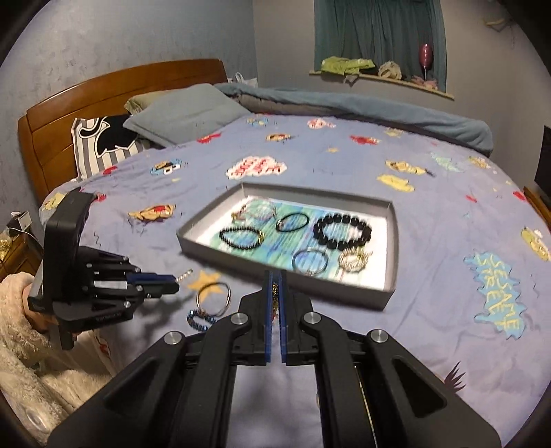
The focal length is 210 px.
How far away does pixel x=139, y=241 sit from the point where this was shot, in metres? 0.332 metres from the camera.
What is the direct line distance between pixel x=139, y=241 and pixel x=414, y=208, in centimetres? approx 52.3 centimetres
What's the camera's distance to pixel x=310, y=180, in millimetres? Looks like 469 millimetres.
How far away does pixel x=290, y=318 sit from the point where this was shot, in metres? That's 0.079 metres.
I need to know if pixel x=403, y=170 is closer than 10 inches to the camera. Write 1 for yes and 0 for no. 0
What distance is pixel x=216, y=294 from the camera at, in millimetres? That's 249 millimetres.
